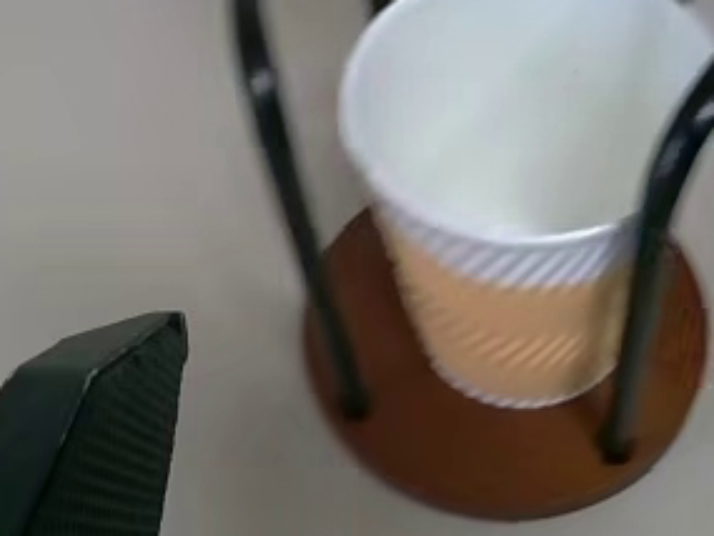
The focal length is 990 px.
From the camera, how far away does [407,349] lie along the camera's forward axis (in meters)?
0.262

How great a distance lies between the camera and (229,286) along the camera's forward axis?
286 mm

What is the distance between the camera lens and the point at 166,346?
0.098 metres

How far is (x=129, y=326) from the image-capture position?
0.098 meters

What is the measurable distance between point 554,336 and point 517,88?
56 millimetres

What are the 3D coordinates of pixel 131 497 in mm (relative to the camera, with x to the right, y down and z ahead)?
(-19, 19, 84)

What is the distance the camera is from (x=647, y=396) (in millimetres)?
246

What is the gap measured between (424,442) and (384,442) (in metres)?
0.010

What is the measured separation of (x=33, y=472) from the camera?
6.7 centimetres

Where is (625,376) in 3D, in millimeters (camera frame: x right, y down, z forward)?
(56, 23, 207)

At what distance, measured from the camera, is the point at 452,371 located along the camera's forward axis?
24.1 centimetres

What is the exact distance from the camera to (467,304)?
199mm

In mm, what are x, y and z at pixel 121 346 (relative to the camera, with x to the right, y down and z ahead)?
(-21, 7, 87)

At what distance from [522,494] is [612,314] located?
5.6cm

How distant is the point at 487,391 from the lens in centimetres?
24.0
